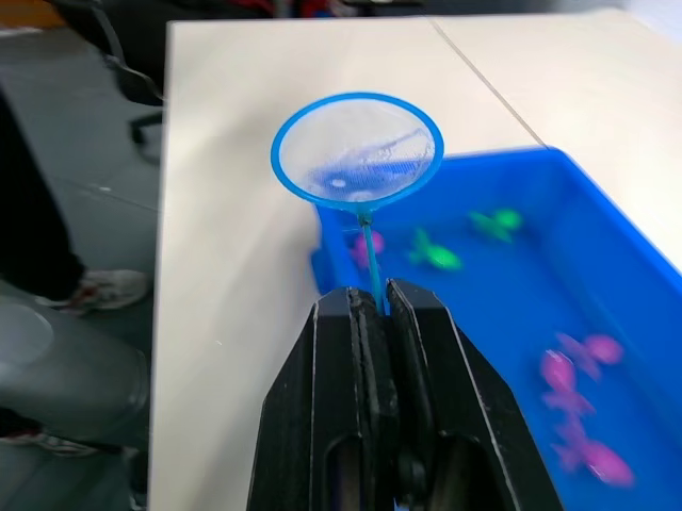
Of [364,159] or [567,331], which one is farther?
[567,331]

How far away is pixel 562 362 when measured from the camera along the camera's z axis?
248 mm

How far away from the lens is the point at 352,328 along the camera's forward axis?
72 mm

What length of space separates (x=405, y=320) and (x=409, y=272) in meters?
0.219

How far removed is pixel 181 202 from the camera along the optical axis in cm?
35.4

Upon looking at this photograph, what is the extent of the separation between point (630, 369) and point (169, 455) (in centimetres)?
27.5

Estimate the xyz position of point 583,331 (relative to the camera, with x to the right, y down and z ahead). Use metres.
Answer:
(0.159, 0.051, 0.273)

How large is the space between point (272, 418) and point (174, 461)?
19.9 cm

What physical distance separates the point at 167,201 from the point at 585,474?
13.45 inches

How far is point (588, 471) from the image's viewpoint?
0.210 meters

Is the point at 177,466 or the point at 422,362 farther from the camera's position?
the point at 177,466

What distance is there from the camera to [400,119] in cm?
18.6

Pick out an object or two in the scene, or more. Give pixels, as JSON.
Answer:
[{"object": "small blue-rimmed round mesh net", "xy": [358, 148]}]

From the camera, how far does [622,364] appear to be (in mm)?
258

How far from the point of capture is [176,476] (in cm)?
21.9

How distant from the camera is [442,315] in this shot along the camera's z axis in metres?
0.074

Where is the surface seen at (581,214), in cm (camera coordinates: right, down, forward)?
(16.3, -2.7, 28.2)

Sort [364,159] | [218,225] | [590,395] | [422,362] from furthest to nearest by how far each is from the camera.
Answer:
[218,225] → [590,395] → [364,159] → [422,362]
